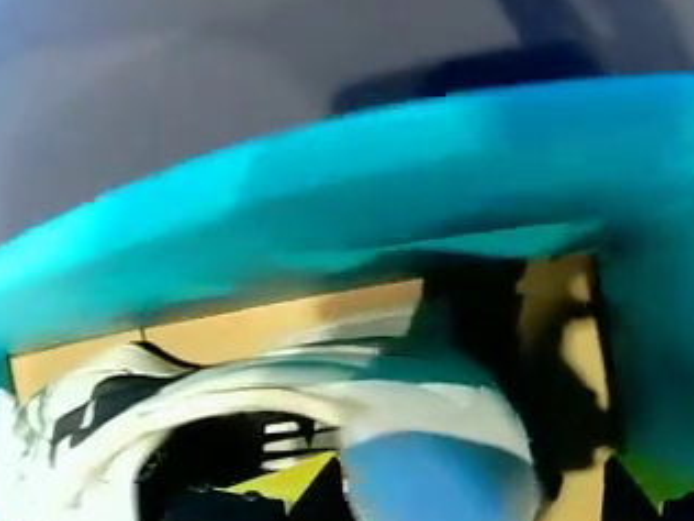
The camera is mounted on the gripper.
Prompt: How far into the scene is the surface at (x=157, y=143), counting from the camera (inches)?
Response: 9.2 inches.

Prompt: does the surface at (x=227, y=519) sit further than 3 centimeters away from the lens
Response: Yes.

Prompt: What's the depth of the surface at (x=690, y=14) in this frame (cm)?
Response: 16.2 centimeters.

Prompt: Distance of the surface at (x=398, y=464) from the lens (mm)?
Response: 70 millimeters.

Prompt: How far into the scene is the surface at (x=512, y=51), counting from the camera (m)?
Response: 0.185 meters.

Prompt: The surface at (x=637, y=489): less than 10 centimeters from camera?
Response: Yes.

